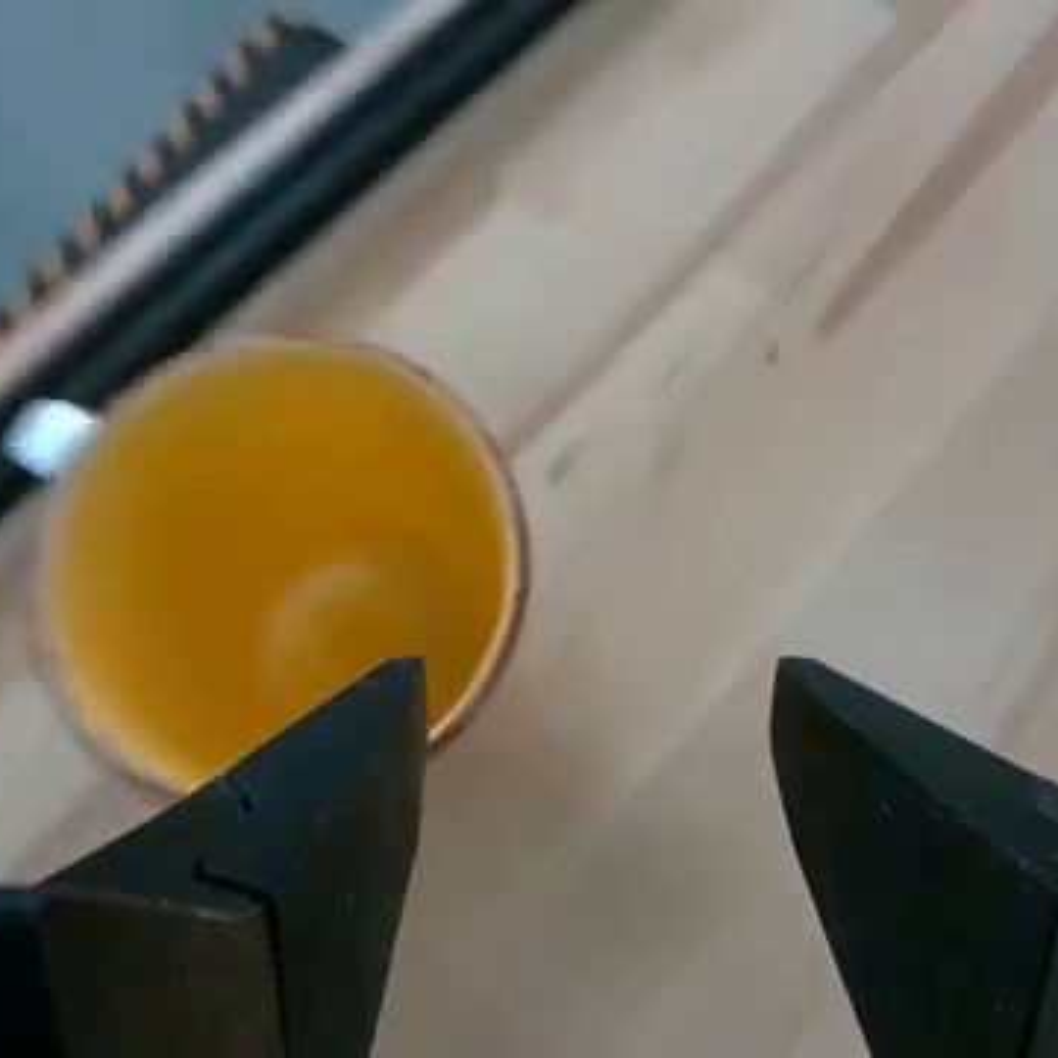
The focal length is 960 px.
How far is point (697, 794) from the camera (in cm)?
25.4
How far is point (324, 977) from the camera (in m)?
0.066
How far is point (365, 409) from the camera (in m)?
0.186
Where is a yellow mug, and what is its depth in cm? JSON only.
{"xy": [321, 592], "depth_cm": 25.0}
